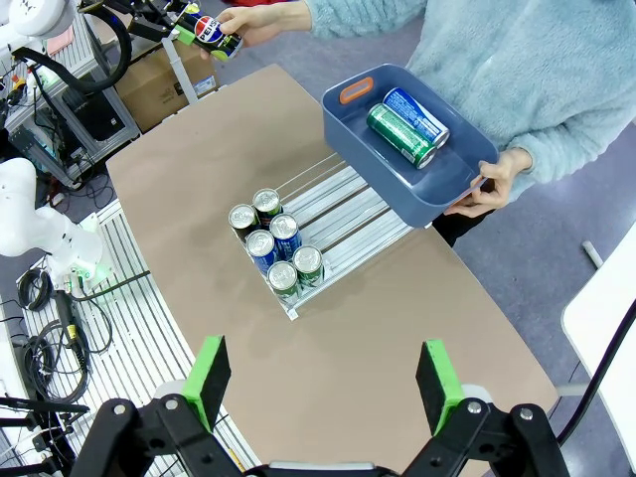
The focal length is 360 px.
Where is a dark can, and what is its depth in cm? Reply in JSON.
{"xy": [261, 247], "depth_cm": 63.1}
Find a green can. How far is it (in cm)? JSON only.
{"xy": [398, 133], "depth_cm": 59.2}
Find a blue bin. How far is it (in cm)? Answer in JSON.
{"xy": [447, 188], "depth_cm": 60.0}
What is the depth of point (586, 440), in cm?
130.5
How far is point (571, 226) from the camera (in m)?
1.723
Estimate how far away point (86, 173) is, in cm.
186.6
